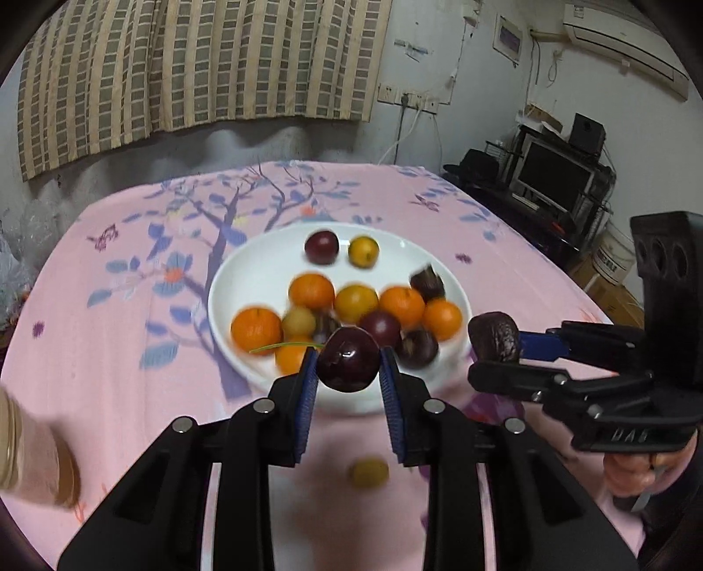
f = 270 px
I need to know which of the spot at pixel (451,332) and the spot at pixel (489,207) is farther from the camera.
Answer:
spot at pixel (489,207)
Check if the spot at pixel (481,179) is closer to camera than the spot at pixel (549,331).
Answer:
No.
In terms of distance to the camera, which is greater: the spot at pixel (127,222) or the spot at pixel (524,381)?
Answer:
spot at pixel (127,222)
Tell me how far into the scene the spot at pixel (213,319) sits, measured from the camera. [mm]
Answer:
204
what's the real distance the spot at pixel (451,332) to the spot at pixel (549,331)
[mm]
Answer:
100
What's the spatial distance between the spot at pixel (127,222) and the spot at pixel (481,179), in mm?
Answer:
1321
